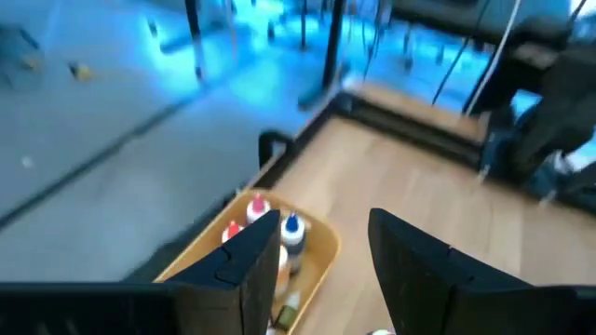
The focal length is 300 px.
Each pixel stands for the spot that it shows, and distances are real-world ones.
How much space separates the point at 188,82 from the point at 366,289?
85.75 inches

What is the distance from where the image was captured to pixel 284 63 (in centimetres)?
247.1

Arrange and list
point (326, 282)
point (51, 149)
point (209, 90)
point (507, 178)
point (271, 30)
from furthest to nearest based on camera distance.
1. point (271, 30)
2. point (209, 90)
3. point (51, 149)
4. point (507, 178)
5. point (326, 282)

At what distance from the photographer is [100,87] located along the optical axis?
6.873ft

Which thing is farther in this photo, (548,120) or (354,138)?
(354,138)

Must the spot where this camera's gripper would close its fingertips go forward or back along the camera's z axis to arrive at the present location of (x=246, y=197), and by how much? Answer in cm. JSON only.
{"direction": "forward", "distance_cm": 26.3}

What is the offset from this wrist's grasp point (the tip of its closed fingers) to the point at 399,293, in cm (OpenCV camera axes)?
(1.6, 1.4, -2.9)

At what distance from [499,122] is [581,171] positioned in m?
0.162

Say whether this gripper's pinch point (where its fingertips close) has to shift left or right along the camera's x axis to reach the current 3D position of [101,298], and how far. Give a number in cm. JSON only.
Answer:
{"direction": "left", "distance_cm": 3.3}

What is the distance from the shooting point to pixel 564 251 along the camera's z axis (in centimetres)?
44.6

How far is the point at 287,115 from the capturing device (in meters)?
2.003

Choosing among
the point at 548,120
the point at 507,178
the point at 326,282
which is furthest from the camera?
the point at 507,178

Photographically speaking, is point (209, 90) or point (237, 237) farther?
point (209, 90)

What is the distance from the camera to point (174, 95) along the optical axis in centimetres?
208.3

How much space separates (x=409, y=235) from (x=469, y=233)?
1.470 feet

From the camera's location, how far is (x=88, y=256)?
126.7 centimetres

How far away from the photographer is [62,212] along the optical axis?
4.610 ft

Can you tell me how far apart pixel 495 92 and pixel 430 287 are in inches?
29.99

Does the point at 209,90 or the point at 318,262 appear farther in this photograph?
the point at 209,90

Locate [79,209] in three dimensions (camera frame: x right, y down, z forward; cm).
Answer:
(-105.1, 18.9, 141.8)

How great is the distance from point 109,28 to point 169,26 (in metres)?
0.509

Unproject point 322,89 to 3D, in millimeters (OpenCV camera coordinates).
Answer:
(164, -599, 2243)

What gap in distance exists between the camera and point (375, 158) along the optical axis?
1.820 ft

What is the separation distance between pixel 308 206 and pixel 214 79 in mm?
2034

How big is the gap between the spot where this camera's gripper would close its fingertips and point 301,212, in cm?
27.5

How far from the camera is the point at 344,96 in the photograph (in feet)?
2.140

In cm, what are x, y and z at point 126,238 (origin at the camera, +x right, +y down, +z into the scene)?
(-77.8, 30.6, 133.3)
